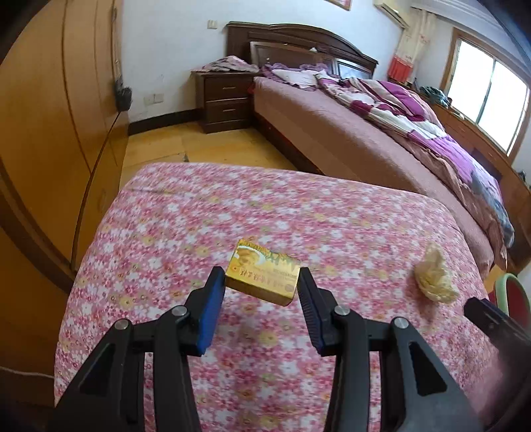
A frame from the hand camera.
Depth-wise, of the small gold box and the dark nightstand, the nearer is the small gold box.
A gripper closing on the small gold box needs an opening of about 28 mm.
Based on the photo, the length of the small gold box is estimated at 39 mm.
